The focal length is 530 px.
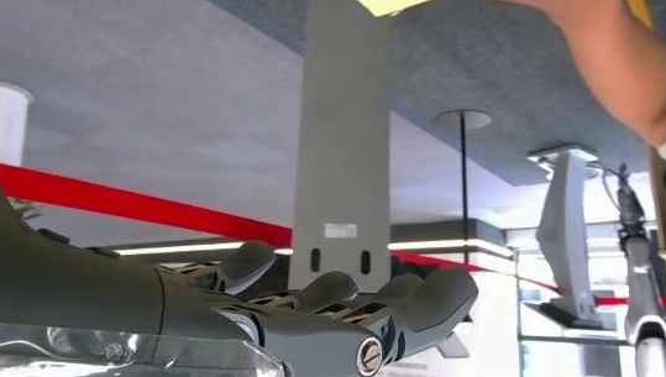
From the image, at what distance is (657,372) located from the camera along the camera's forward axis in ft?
4.97

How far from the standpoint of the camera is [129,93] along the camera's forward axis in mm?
2525

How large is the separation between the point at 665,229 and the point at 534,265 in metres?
3.55

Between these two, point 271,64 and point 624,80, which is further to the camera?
point 271,64

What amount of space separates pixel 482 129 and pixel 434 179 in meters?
1.05

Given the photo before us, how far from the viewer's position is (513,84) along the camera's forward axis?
239.1 cm

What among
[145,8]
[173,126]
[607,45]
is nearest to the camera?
[607,45]

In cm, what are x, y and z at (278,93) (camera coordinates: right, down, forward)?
(-25.6, -45.3, 250.6)

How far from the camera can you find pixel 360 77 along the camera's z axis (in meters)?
1.19

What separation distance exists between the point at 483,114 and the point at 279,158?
1.37 meters

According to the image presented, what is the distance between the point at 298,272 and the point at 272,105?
1710 millimetres

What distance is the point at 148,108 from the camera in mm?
2697

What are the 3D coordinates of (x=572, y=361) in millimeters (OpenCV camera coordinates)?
(2221, 1598, 4963)

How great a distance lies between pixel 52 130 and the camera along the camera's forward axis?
9.980 ft

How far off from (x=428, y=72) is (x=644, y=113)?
70.68 inches

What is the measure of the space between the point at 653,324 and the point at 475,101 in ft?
4.41

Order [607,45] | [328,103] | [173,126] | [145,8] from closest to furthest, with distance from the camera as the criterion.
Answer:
[607,45], [328,103], [145,8], [173,126]

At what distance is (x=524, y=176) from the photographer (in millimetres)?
3815

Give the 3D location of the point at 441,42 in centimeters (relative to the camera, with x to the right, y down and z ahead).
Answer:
(42.6, -57.2, 205.2)

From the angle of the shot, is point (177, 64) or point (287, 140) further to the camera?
point (287, 140)

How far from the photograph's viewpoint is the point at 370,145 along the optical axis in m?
1.15

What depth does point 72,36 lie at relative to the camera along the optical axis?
2.03m

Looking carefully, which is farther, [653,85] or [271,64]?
[271,64]
